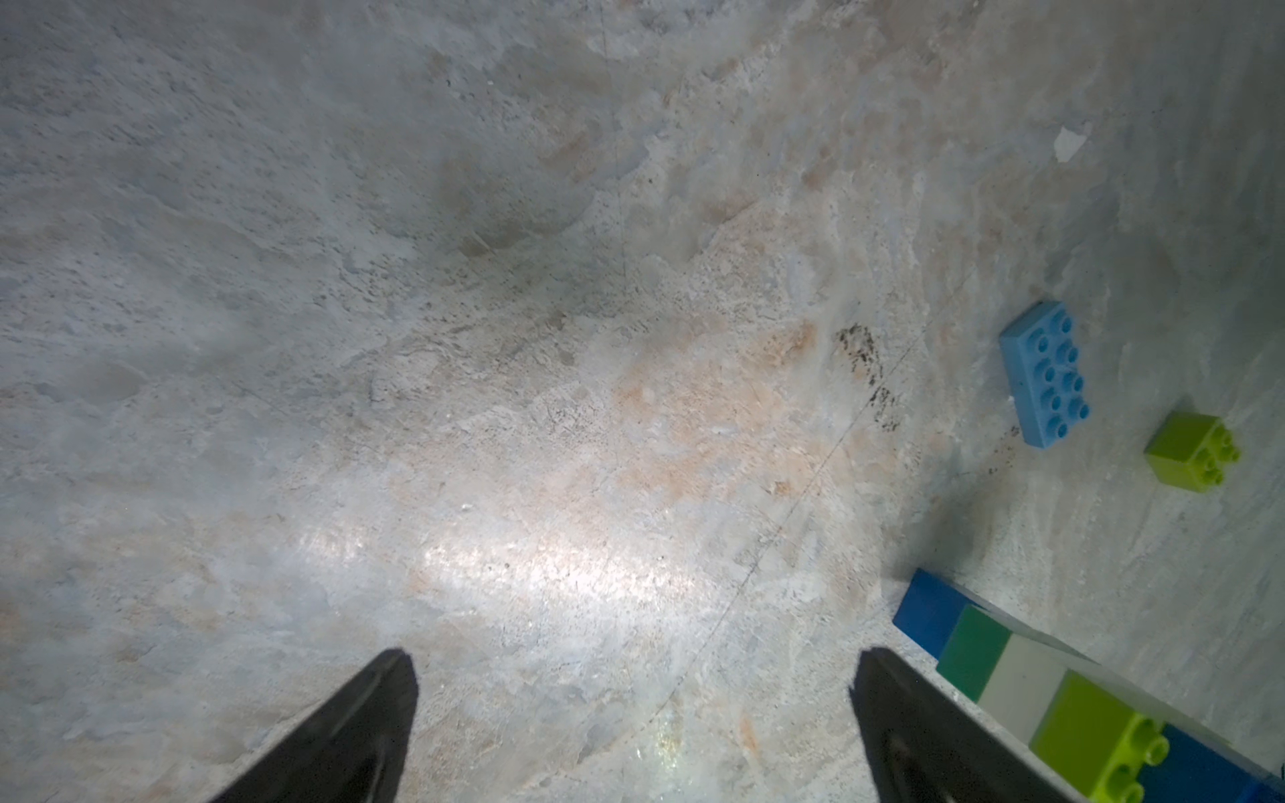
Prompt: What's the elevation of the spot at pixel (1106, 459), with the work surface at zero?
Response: 0.0 centimeters

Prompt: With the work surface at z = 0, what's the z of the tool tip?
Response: 8.8 centimeters

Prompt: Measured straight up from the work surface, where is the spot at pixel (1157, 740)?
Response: 9.9 centimeters

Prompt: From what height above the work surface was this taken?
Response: 16.7 centimeters

